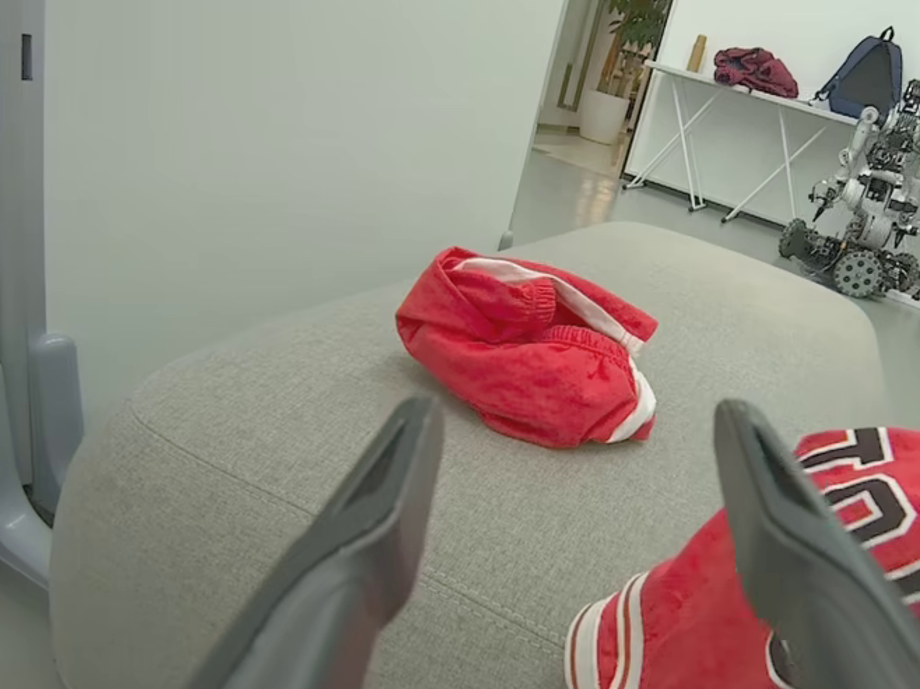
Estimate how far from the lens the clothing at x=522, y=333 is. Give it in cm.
46.4 cm
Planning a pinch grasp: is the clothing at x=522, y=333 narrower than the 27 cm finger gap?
yes
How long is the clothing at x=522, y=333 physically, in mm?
183 mm
